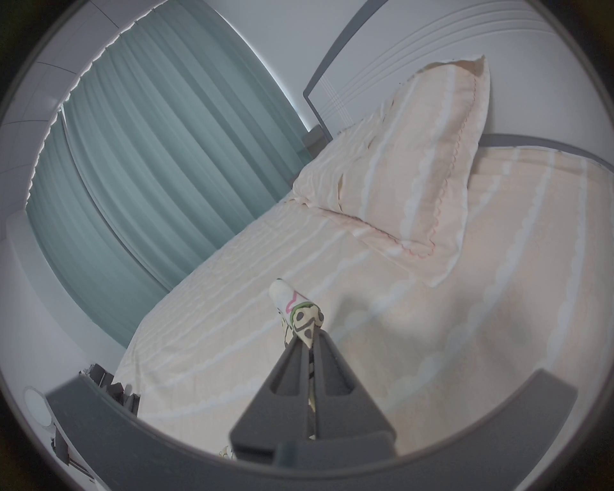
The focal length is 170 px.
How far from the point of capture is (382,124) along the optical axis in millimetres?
278

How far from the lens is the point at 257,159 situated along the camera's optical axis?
1.119 meters

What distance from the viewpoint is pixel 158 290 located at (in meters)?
1.159

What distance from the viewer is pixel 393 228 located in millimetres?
202

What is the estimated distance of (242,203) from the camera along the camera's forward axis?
1.169 metres

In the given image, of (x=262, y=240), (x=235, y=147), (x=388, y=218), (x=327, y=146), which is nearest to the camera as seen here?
(x=388, y=218)

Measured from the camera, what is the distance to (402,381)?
0.093 metres

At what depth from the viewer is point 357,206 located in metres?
0.258

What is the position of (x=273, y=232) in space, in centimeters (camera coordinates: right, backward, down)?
(-11.1, -54.0, -4.4)

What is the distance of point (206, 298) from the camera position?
447 millimetres

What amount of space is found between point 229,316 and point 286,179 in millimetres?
1185

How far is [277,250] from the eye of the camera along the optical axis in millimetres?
407

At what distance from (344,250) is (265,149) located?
1.195 metres

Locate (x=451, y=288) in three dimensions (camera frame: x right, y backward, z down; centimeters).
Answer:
(13.8, -12.4, 4.0)

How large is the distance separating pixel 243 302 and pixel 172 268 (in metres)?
1.306

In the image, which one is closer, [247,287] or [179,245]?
[247,287]

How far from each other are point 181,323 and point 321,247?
1.648 ft

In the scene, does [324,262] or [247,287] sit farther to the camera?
[247,287]

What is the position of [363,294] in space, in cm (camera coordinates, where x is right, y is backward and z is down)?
(6.4, -17.8, 5.5)

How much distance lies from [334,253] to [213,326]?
29.4 centimetres

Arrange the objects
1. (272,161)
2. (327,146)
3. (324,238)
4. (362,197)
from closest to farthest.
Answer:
1. (362,197)
2. (324,238)
3. (327,146)
4. (272,161)

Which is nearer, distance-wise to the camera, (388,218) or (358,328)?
(358,328)

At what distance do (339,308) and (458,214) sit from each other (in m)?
0.183
